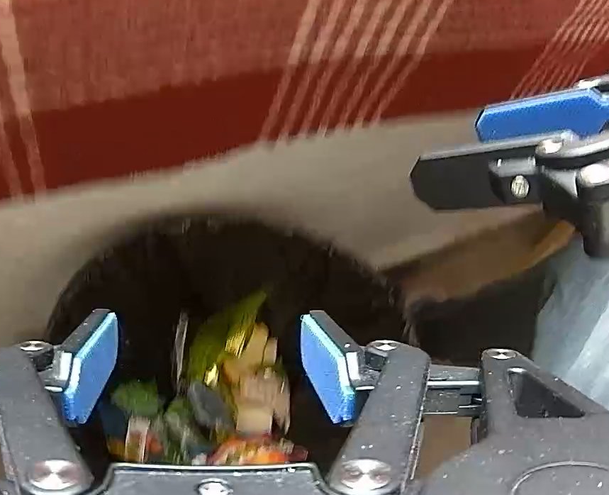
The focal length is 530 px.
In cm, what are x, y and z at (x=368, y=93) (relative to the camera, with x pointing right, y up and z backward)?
(4.0, 9.1, -30.7)

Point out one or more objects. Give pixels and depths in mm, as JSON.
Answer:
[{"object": "black-lined trash bin", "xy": [216, 257], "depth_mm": 454}]

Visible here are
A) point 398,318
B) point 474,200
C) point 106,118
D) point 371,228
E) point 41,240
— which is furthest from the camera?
point 371,228

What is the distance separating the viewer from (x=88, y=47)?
7.32 inches

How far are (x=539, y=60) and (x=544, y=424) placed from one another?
0.344 m

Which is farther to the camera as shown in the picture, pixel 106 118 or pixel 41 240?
pixel 41 240

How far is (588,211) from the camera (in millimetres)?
121

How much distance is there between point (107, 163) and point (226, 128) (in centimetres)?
6.7

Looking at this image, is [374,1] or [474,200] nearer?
[474,200]

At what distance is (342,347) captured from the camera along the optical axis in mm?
115

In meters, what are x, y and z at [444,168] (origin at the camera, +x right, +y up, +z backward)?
(0.047, 0.025, -0.168)

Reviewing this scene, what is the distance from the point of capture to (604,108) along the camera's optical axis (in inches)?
6.02

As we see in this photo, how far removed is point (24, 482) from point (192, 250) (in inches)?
15.32

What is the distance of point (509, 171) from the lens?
145 millimetres

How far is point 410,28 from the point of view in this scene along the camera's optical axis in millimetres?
261

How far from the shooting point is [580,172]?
123 millimetres

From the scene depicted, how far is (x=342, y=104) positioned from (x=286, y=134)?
38 millimetres

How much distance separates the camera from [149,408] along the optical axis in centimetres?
43.2
